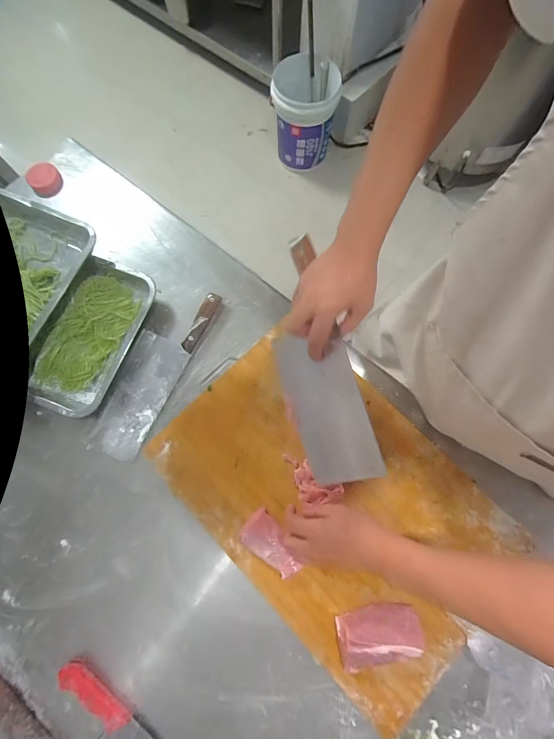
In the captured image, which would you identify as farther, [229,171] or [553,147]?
[229,171]

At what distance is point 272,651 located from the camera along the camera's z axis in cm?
51.9

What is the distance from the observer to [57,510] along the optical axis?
569mm

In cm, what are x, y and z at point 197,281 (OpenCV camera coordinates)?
(-16.6, -18.5, 67.2)

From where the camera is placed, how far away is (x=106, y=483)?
0.57 meters

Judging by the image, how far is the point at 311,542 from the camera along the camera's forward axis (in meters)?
0.42

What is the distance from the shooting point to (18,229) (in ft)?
2.15

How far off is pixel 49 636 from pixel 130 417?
1.209 ft

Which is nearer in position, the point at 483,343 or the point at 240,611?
the point at 483,343

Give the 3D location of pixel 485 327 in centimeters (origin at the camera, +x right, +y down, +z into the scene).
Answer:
(20.5, -4.2, 31.6)

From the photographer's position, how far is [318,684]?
504 millimetres

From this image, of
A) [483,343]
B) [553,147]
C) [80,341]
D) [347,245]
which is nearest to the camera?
[553,147]

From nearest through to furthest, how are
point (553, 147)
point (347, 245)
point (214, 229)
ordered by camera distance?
point (553, 147)
point (347, 245)
point (214, 229)

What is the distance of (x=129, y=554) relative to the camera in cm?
55.1

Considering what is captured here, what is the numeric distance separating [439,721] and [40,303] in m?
0.96

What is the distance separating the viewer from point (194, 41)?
80.75 inches

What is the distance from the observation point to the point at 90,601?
0.53 metres

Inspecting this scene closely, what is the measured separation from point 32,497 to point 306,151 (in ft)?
5.93

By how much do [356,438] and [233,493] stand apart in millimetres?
234

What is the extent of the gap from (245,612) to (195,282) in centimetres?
61.3

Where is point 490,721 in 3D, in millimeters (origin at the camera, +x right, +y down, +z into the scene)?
(300, 495, 451)

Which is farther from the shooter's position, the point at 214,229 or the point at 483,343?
the point at 214,229

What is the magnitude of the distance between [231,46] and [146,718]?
2.69 metres
